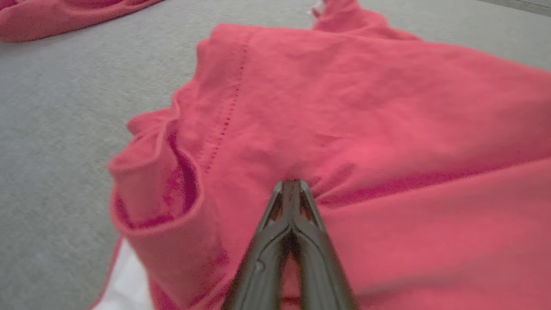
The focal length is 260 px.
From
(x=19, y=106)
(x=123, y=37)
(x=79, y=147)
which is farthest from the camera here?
(x=123, y=37)

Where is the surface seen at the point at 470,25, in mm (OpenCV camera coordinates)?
(167, -110, 209)

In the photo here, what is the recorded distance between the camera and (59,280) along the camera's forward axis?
0.357ft

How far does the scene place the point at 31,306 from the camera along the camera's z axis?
106 millimetres

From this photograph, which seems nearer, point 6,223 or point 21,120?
point 6,223

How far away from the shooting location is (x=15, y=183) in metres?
0.143

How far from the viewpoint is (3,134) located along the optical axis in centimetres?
17.1

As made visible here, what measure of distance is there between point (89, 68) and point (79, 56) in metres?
0.030

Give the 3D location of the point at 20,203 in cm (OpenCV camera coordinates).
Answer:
(-13.1, 2.5, 13.5)

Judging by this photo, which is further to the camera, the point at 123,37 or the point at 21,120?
the point at 123,37

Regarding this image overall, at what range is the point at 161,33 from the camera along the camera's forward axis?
0.230 meters

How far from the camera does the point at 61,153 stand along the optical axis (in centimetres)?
15.1

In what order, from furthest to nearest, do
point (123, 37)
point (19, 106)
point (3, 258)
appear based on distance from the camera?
point (123, 37) → point (19, 106) → point (3, 258)

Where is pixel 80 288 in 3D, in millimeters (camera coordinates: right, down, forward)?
(-77, 53, 106)

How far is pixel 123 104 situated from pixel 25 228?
8.3 centimetres

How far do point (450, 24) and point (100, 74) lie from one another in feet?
0.938

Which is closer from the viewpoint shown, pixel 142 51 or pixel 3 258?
pixel 3 258

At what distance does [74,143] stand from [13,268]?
0.226ft

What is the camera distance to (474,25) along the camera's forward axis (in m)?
0.208

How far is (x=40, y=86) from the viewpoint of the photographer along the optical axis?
0.652 feet

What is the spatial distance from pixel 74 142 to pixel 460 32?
29.0cm

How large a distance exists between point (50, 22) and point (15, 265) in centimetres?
21.0

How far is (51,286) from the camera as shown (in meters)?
0.108
